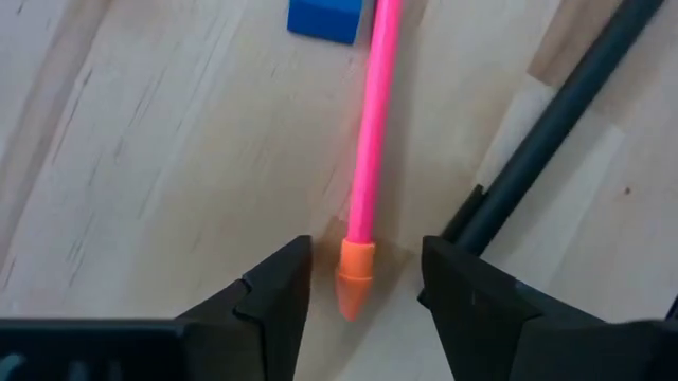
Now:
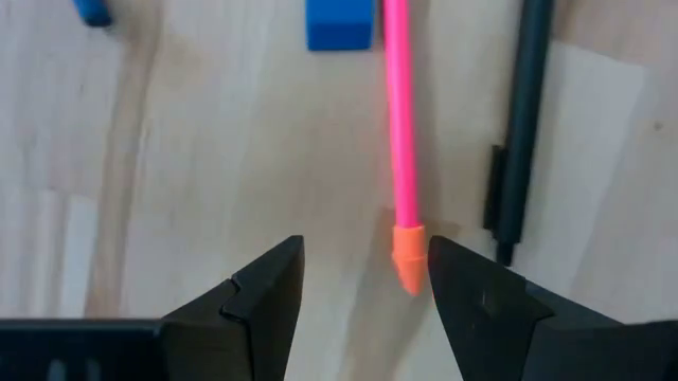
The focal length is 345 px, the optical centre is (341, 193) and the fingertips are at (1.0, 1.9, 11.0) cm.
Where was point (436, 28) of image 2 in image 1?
[427, 39]
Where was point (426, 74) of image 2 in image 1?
[407, 86]
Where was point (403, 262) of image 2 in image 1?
[346, 282]
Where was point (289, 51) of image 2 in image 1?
[268, 25]
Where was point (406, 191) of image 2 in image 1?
[363, 203]
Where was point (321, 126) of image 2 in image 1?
[282, 122]
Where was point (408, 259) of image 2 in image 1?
[353, 279]
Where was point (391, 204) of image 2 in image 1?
[343, 217]
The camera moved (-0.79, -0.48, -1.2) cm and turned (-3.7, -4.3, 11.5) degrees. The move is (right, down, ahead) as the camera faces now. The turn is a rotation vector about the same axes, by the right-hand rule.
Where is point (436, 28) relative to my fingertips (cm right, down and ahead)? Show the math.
Same point in image 1: (427, 39)
Lens distortion: small
Without the rotation = (427, 39) rotated by (3.7, 4.3, -11.5) degrees = (422, -9)
Parallax in y = -9 - 28 = -37 px
Pixels from centre = -9 - 193 = -202 px
Depth = (focal length · move down - pixels from centre · move ahead) / parallax = (345 · (-0.48) - (-202) · (-1.2)) / (-37) = (-165.6 - 242.4) / (-37) = -408 / (-37) = 11.0 cm
Right of the camera = (x - centre x) · depth / focal length = (436 - 341) · 11.0 / 345 = 3.0 cm
Down from the camera = (y - centre y) · depth / focal length = (28 - 193) · 11.0 / 345 = -5.3 cm
From the fingertips = (right, down, depth) - fingertips = (3.0, -5.3, 11.0) - (1.0, 1.9, 11.0) = (2.0, -7.2, 0.0) cm
Between the fingers? no
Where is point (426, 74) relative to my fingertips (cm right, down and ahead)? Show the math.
Same point in image 1: (407, 86)
Lens distortion: small
Without the rotation = (407, 86) rotated by (3.7, 4.3, -11.5) degrees = (410, 45)
Parallax in y = 45 - 74 = -29 px
Pixels from centre = 45 - 193 = -148 px
Depth = (focal length · move down - pixels from centre · move ahead) / parallax = (345 · (-0.48) - (-148) · (-1.2)) / (-29) = (-165.6 - 177.6) / (-29) = -343.2 / (-29) = 11.8 cm
Right of the camera = (x - centre x) · depth / focal length = (426 - 341) · 11.8 / 345 = 2.9 cm
Down from the camera = (y - centre y) · depth / focal length = (74 - 193) · 11.8 / 345 = -4.1 cm
From the fingertips = (right, down, depth) - fingertips = (2.9, -4.1, 11.8) - (1.0, 1.9, 11.0) = (1.9, -6.0, 0.8) cm
Between the fingers? no
